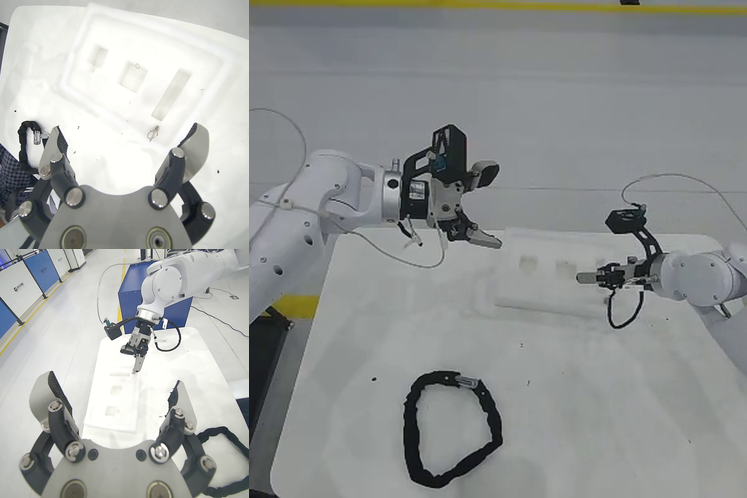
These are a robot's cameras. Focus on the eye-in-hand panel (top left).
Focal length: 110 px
Query: Depth of the key seen at (153, 134) from the viewer?
Result: 221 mm
Query: Tell me the distance from the viewpoint to the point at (101, 162).
Result: 318 mm
Query: How far away does the point at (130, 167) sit from the point where this was shot?
Result: 290 mm
Query: Where along the depth axis is the point at (218, 231), counting from the camera?
Result: 239 mm
Query: I want to know how far the point at (103, 163) is from the camera.
Result: 317 mm
Query: Depth reading at the point at (136, 60)?
Result: 215 mm
Query: Give the depth of the point at (38, 91) relative to the camera.
Result: 354 mm
